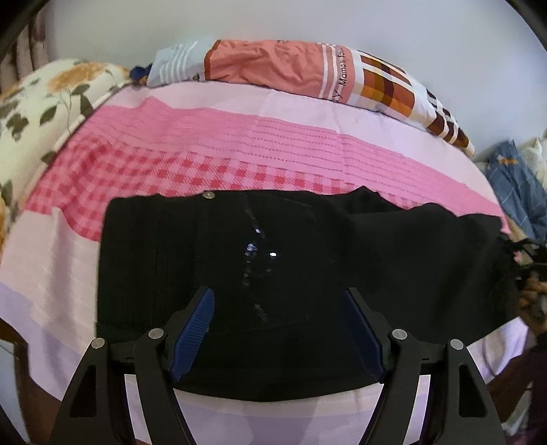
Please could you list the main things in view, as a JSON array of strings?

["black cloth item", "pink and white bed covering", "rolled patchwork fabric", "floral fabric", "gripper with dark blue fingertips"]

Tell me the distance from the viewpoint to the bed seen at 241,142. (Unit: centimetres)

30.9

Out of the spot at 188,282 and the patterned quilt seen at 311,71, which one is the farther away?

patterned quilt seen at 311,71

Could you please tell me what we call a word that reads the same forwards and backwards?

A palindrome

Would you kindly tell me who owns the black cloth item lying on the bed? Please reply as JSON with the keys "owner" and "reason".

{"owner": null, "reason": "I can't tell who owns it from a photo."}

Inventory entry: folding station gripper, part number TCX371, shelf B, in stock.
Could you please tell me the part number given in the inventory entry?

The part number is TCX371.

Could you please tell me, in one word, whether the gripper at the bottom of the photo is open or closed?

Open

